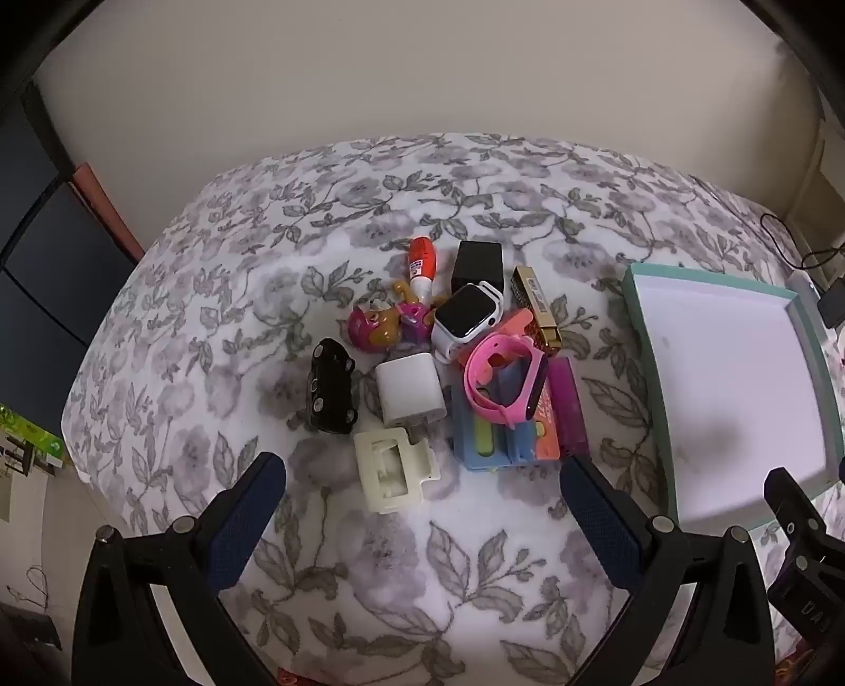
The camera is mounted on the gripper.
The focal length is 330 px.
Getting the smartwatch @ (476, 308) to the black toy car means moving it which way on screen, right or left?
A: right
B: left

B

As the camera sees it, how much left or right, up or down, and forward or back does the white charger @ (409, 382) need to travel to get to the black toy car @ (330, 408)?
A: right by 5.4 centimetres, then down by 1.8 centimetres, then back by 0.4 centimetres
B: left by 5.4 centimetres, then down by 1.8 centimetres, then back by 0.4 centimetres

B

